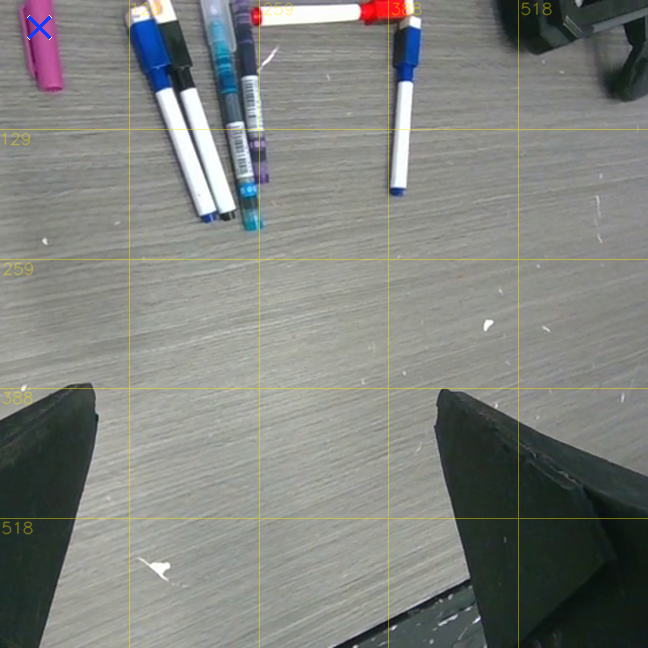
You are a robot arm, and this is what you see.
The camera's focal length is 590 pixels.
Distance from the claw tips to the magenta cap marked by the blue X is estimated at 22.3 centimeters.
